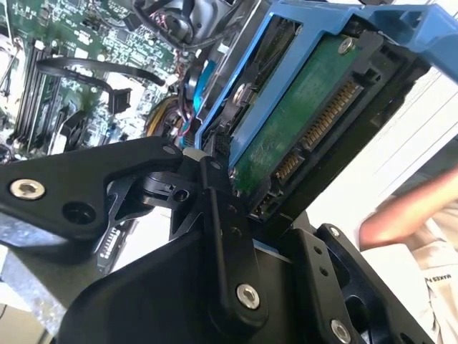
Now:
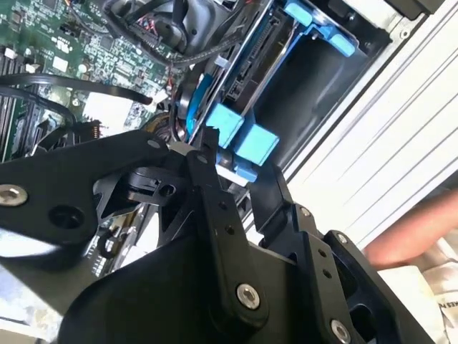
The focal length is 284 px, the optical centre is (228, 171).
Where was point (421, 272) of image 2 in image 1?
[411, 251]
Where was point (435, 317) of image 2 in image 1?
[422, 290]
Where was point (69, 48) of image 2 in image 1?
[90, 40]
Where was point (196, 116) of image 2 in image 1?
[202, 95]
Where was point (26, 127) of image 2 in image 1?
[49, 112]
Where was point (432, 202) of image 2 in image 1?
[420, 185]
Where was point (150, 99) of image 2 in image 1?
[163, 81]
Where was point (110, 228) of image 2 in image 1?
hidden
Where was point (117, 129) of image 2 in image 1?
[130, 113]
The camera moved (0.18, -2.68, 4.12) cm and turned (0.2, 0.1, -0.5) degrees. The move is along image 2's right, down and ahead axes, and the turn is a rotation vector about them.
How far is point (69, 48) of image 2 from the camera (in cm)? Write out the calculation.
In image 1: (90, 40)
Lens distortion: small
Corrected for the turn = (90, 40) rotated by (-0.2, -0.1, 0.5) degrees = (91, 40)
Disparity in x = 91 - 69 = 22 px
Pixels from centre = 91 - 228 = -137 px
Depth = (focal length * move right - pixels from centre * move ahead) / disparity = (284 * 0.18 - (-137) * 4.12) / 22 = (51.12 - (-564.44)) / 22 = 615.56 / 22 = 28.0 cm
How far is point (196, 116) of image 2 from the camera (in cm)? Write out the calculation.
In image 1: (202, 95)
Lens distortion: small
Corrected for the turn = (202, 95) rotated by (-0.2, -0.1, 0.5) degrees = (202, 96)
Disparity in y = 96 - 116 = -20 px
Pixels from centre = 96 - 171 = -75 px
Depth = (focal length * move down - pixels from centre * move ahead) / disparity = (284 * (-2.68) - (-75) * 4.12) / (-20) = (-761.12 - (-309)) / (-20) = -452.12 / (-20) = 22.6 cm
